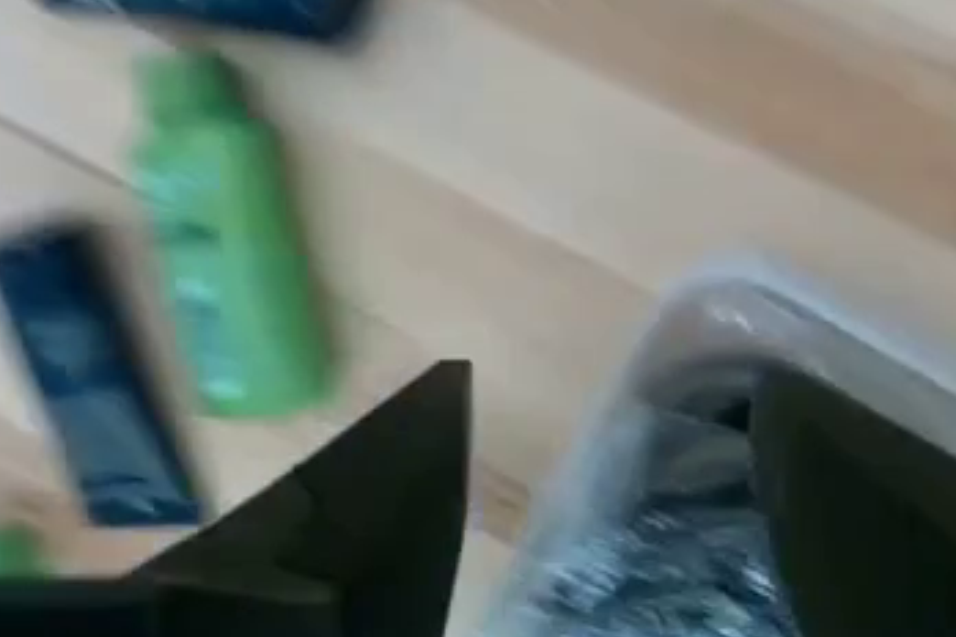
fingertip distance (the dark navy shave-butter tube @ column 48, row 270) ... 0.20 metres
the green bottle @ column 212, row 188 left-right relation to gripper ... Left
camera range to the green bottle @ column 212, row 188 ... 0.23 metres
